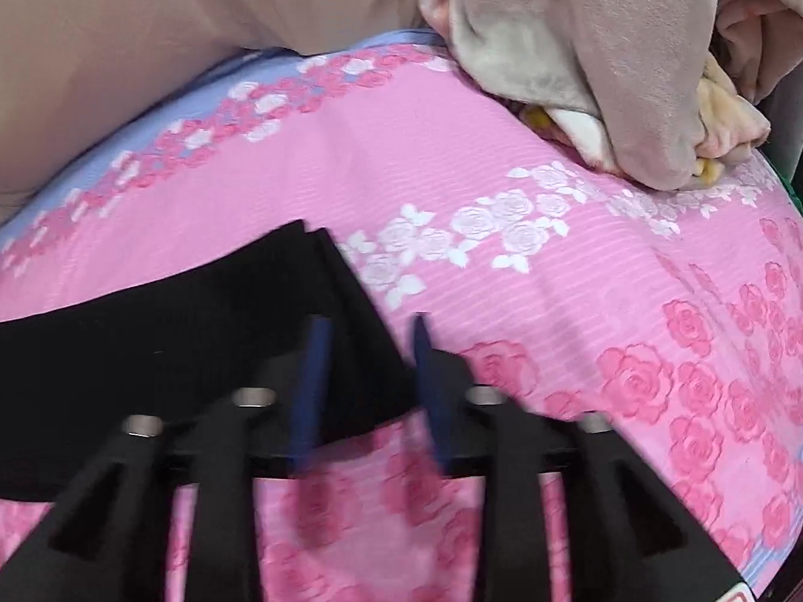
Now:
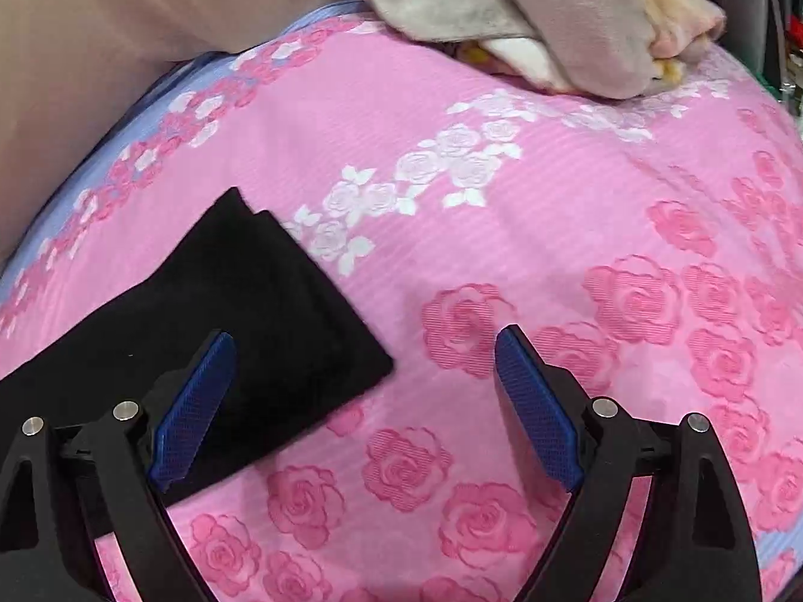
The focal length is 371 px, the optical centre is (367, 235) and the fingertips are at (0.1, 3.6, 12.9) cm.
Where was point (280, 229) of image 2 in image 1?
[335, 249]
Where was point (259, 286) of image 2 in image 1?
[318, 300]
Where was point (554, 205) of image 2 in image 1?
[587, 286]
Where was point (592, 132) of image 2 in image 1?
[630, 222]
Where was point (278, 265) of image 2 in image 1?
[337, 285]
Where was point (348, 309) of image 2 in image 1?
[389, 340]
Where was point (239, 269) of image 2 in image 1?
[300, 279]
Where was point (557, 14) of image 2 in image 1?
[622, 100]
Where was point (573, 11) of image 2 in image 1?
[637, 102]
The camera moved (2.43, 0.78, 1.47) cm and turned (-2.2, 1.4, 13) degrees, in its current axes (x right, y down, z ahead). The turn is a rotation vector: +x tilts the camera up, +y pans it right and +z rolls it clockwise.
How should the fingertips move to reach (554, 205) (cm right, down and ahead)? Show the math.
Same point in image 1: (587, 286)
Lens distortion: too large to triangulate
Depth ≈ 14.6 cm
Right of the camera ≈ 8.1 cm
Down from the camera ≈ -1.3 cm
Offset = (right, down, depth) - fingertips = (8.1, -1.3, 14.6) - (0.1, 3.6, 12.9) = (8.0, -4.9, 1.7) cm
Between the fingers? no
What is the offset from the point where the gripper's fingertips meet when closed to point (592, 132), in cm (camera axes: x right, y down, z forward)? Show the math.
Same point in image 1: (630, 222)
Lens distortion: too large to triangulate
Depth ≈ 17.0 cm
Right of the camera ≈ 12.3 cm
Down from the camera ≈ -5.6 cm
Offset = (right, down, depth) - fingertips = (12.3, -5.6, 17.0) - (0.1, 3.6, 12.9) = (12.2, -9.2, 4.1) cm
Between the fingers? no
